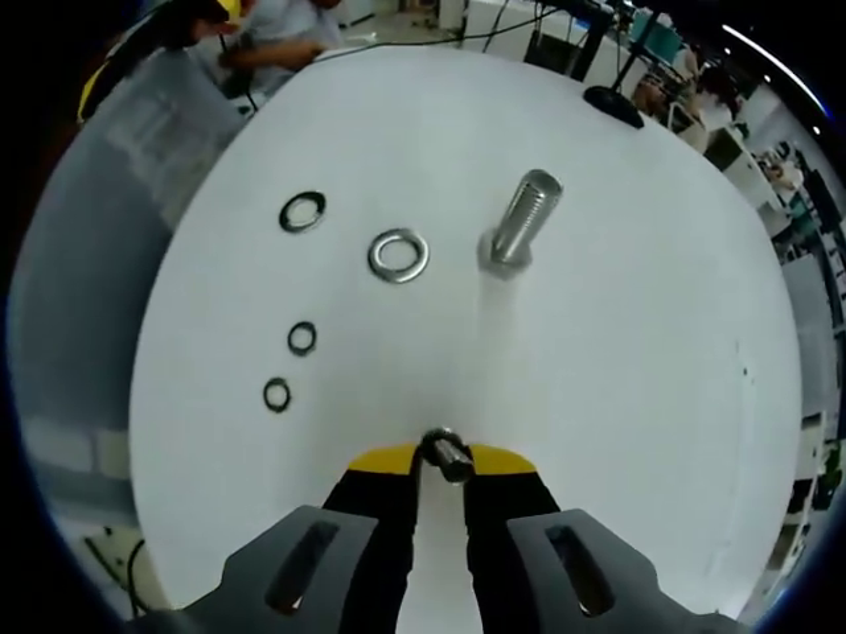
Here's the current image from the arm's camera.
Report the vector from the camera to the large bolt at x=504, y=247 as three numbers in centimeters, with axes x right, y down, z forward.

3.8, -4.0, 14.1

